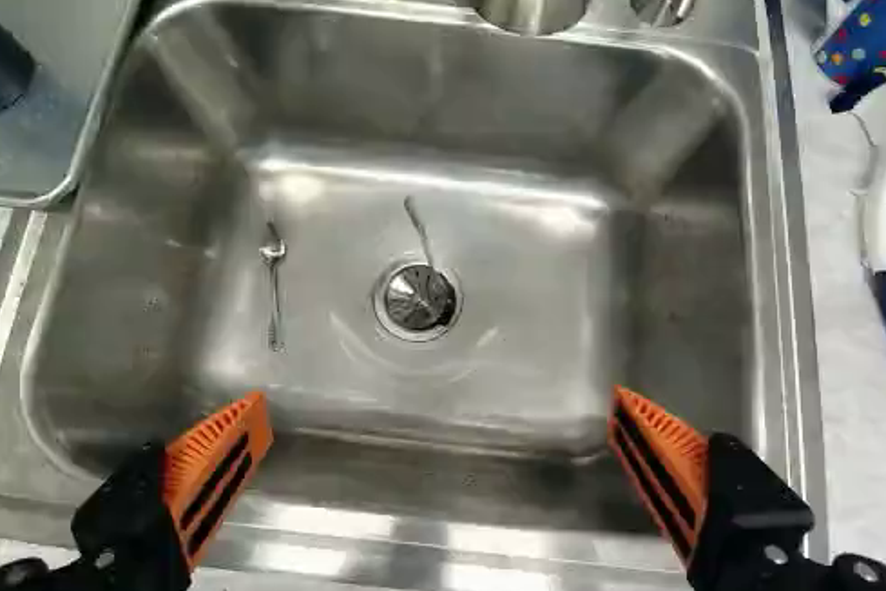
Input: If the small metal spoon at (270,251) tows the round drain at (415,296) behind it, which way is the pair heading in the image, left or right?
Output: left
Input: If a gripper meant to grasp the leftmost of the round drain at (415,296) or the small metal spoon at (270,251) in the image slipped onto the other one, which did it end up grasping?
Output: the round drain
